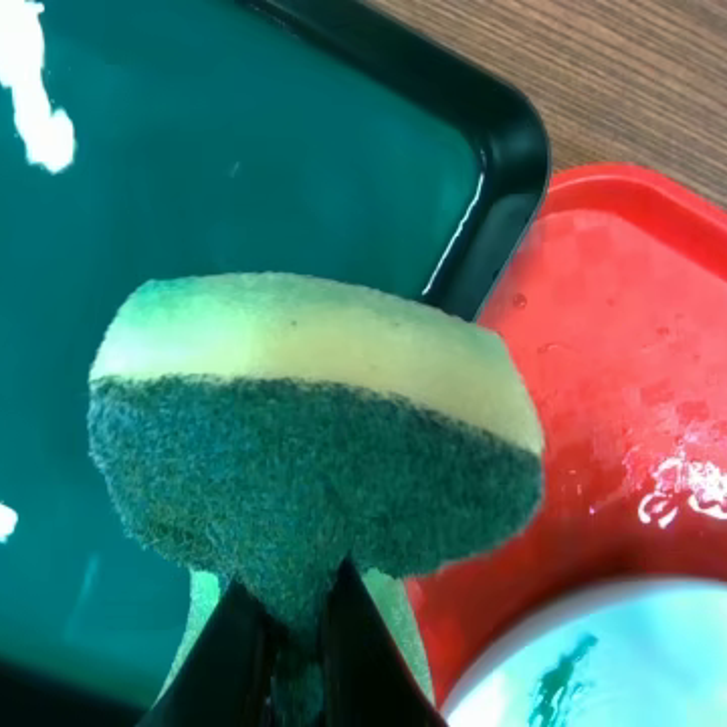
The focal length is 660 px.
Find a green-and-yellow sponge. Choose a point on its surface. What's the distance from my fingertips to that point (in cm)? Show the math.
Where the fingertips would meet: pixel (293, 597), depth ~ 9.5 cm
Green-and-yellow sponge: pixel (320, 445), depth ~ 7.7 cm
Ahead = object depth - fingertip depth = 7.7 - 9.5 = -1.8 cm
Right of the fingertips ~ 0.3 cm
Down from the fingertips ~ -2.4 cm
Distance = sqrt(ahead**2 + right**2 + down**2) = sqrt((-1.8)**2 + 0.3**2 + (-2.4)**2) = 3.0 cm
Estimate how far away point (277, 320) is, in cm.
8.0
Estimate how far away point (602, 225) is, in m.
0.23
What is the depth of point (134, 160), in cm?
21.4
